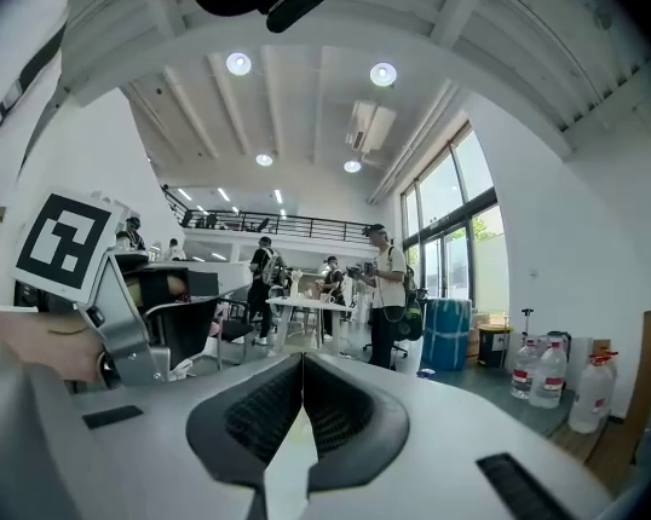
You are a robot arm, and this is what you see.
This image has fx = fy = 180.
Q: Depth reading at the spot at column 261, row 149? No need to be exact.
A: 20ft.
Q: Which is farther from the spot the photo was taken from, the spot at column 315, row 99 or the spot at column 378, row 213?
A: The spot at column 378, row 213.
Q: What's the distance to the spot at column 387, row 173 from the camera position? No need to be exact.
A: 17ft.
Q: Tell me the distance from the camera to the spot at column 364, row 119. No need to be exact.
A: 13ft.
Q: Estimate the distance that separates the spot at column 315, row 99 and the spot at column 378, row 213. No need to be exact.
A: 14ft.
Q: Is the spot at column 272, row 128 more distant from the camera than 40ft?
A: Nope.
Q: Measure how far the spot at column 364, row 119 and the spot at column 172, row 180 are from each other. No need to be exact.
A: 24ft.
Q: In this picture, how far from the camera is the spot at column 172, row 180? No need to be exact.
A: 19ft.
